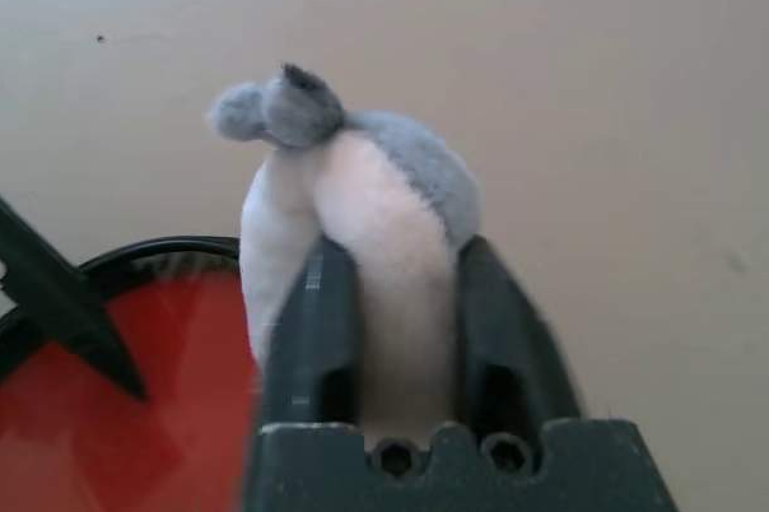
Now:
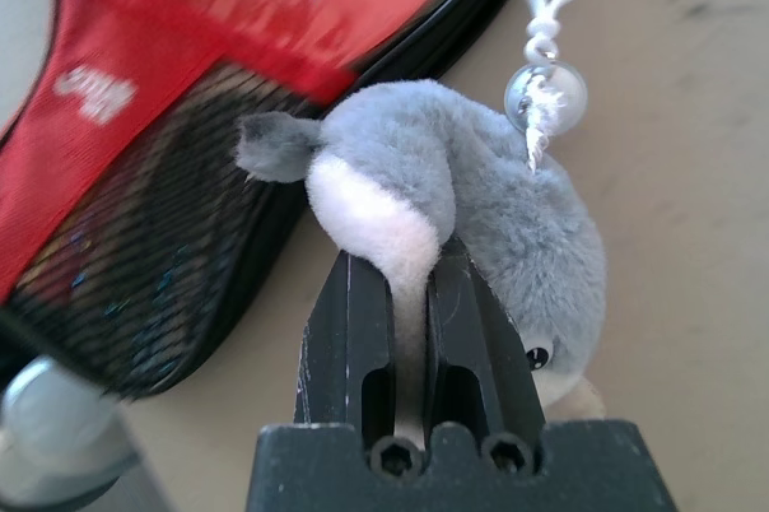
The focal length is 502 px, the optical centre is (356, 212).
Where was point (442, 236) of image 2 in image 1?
moved
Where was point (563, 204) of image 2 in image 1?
moved
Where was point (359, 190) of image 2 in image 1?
moved
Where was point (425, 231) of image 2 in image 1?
moved
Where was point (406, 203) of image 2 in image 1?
moved
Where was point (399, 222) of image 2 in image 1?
moved
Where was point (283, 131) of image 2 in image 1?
moved
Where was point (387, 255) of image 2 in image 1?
moved
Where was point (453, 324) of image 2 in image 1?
on the gripper
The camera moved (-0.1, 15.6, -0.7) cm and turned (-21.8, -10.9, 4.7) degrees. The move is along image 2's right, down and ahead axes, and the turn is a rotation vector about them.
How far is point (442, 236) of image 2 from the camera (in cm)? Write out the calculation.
In image 1: it moved, so can't triangulate
Estimated depth ≈ 10.0 cm
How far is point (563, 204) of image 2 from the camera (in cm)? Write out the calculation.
In image 1: it moved, so can't triangulate
Estimated depth ≈ 11.3 cm
